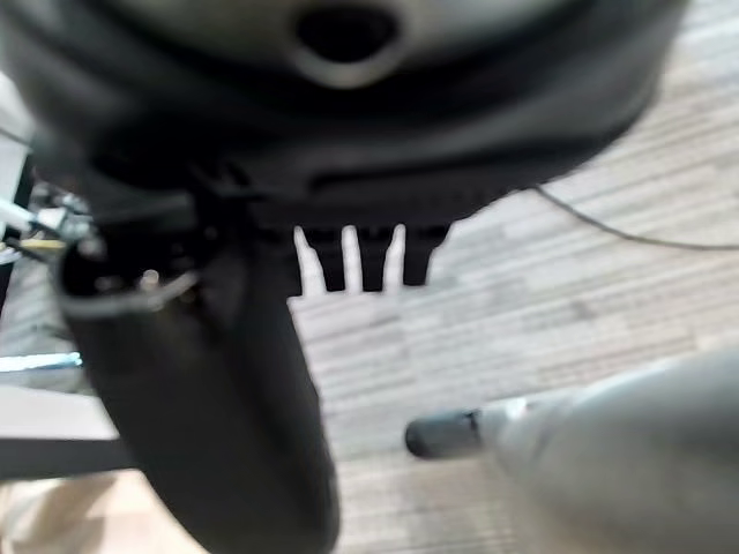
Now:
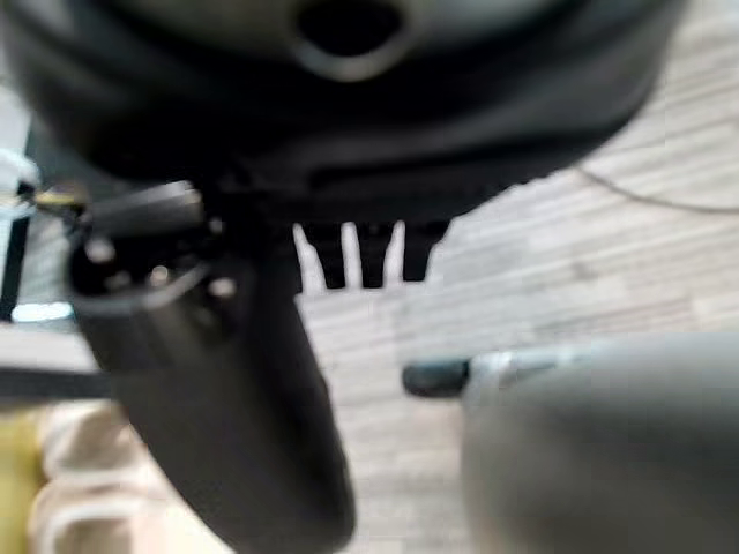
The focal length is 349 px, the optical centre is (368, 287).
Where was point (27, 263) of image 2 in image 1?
[7, 310]
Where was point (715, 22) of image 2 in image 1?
[689, 70]
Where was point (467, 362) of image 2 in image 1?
[471, 413]
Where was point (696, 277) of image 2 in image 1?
[697, 315]
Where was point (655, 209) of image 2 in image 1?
[648, 248]
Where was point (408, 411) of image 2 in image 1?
[411, 464]
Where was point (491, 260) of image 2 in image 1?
[489, 300]
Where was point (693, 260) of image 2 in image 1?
[691, 297]
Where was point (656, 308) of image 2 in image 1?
[660, 347]
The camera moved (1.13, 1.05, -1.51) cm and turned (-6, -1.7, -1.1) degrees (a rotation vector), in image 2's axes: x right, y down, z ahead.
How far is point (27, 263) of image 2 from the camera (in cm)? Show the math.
Match in image 1: (7, 310)
Lens distortion: small
With the camera's turn undone = (7, 310) rotated by (6, 1.7, 1.1) degrees = (28, 267)
Disparity in y = 267 - 263 = 4 px, too small to triangulate
Depth by eye ≈ 101.7 cm
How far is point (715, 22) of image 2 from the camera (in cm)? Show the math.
Match in image 1: (689, 70)
Lens distortion: too large to triangulate
Depth by eye ≈ 56.6 cm
